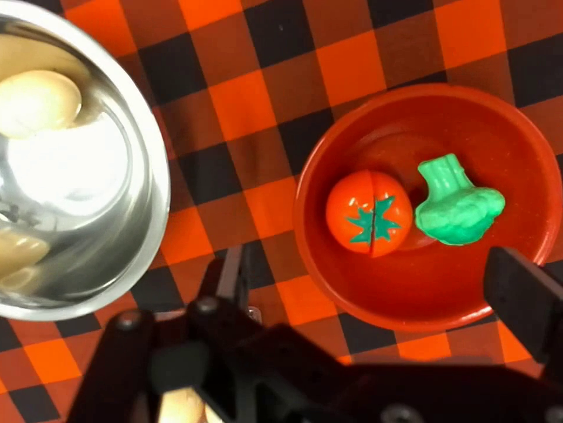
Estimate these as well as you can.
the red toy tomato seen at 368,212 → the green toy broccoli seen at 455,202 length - 56mm
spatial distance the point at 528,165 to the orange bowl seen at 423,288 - 113mm
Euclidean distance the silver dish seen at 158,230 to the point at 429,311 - 198mm
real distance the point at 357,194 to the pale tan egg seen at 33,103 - 223mm
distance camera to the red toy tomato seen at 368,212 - 282mm
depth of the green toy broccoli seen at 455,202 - 277mm
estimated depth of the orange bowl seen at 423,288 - 324mm
